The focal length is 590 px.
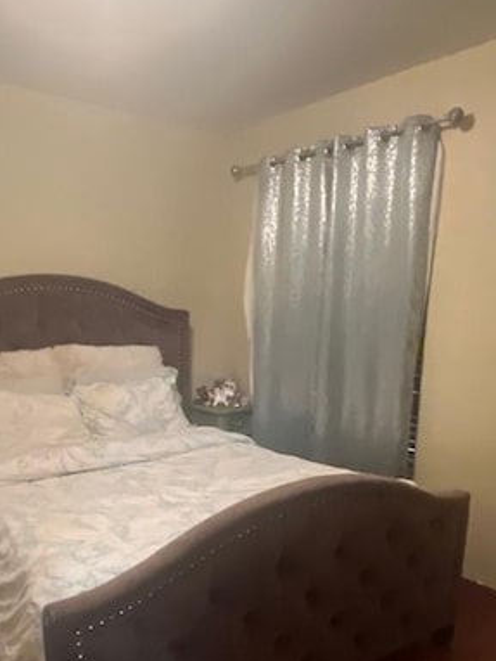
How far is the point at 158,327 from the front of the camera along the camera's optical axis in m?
3.60

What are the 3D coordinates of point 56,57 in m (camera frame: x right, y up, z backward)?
(-0.81, 1.09, -2.85)

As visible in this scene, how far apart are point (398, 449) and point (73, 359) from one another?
172cm

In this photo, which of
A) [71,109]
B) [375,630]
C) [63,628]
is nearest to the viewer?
[63,628]

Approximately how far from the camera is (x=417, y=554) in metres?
1.95

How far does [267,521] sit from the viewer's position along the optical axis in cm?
155

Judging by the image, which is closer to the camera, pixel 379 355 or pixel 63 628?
pixel 63 628

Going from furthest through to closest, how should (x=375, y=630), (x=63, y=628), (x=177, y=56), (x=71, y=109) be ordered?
(x=71, y=109), (x=177, y=56), (x=375, y=630), (x=63, y=628)

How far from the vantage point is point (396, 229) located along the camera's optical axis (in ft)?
9.62

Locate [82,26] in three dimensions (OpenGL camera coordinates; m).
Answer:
(-0.62, 1.07, -2.54)

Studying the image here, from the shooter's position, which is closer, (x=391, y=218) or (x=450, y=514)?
(x=450, y=514)

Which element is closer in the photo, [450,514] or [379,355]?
[450,514]

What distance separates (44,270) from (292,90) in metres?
1.56

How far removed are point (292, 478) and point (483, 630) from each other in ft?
3.43

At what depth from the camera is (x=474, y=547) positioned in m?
2.69

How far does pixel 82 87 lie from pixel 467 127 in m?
1.81

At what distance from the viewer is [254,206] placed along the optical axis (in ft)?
12.3

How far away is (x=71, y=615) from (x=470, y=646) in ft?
5.64

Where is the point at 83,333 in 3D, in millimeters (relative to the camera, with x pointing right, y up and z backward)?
(-894, -53, -3315)

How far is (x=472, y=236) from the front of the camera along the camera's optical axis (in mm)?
2766

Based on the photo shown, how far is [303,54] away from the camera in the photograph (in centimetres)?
282

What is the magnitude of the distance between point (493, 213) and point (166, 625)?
2178 millimetres

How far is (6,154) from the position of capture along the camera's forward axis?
3.24 meters
